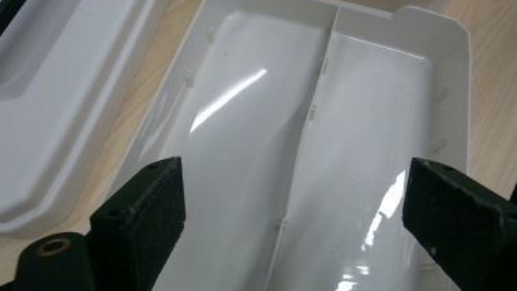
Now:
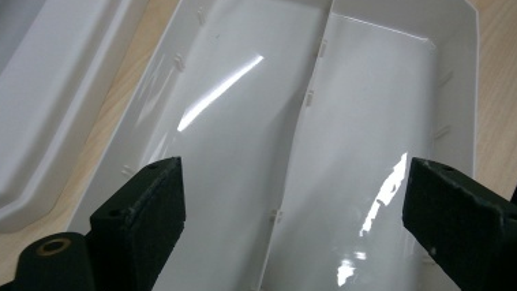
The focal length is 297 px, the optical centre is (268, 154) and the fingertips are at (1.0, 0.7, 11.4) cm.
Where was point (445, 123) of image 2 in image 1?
[441, 137]
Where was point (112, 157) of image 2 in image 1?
[127, 168]
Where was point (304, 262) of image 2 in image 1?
[308, 270]
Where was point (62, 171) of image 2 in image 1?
[78, 180]
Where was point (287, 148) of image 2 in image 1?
[291, 159]
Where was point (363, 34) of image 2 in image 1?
[363, 53]
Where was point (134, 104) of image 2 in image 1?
[148, 118]
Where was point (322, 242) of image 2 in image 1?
[325, 250]
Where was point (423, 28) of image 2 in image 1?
[420, 47]
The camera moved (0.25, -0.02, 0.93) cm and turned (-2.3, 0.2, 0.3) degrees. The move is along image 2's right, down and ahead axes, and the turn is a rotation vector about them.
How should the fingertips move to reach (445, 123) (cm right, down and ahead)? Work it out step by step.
Same point in image 1: (441, 137)
Lens distortion: small
Without the rotation = (441, 137) rotated by (2.3, -0.2, -0.3) degrees = (440, 124)
Parallax in x = 440 - 445 = -5 px, too small to triangulate
Depth ≈ 17.4 cm
Right of the camera = (x - centre x) · depth / focal length = (445 - 268) · 17.4 / 297 = 10.4 cm
Down from the camera = (y - centre y) · depth / focal length = (123 - 154) · 17.4 / 297 = -1.8 cm
Offset = (right, down, depth) - fingertips = (10.4, -1.8, 17.4) - (1.0, 0.7, 11.4) = (9.4, -2.5, 6.0) cm
Would closing now pinch that exact spot? no
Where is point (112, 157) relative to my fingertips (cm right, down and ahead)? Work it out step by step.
Same point in image 1: (127, 168)
Lens distortion: small
Without the rotation = (127, 168) rotated by (2.3, -0.2, -0.3) degrees = (126, 157)
Parallax in x = 126 - 112 = 14 px
Pixels from centre = 126 - 268 = -142 px
Depth = (focal length · move right - pixels from centre · move ahead) / parallax = (297 · 0.25 - (-142) · 0.93) / 14 = (74.25 - (-132.06)) / 14 = 206.31 / 14 = 14.7 cm
Right of the camera = (x - centre x) · depth / focal length = (112 - 268) · 14.7 / 297 = -7.7 cm
Down from the camera = (y - centre y) · depth / focal length = (157 - 154) · 14.7 / 297 = 0.1 cm
Offset = (right, down, depth) - fingertips = (-7.7, 0.1, 14.7) - (1.0, 0.7, 11.4) = (-8.7, -0.6, 3.3) cm
Would closing now pinch that exact spot? no
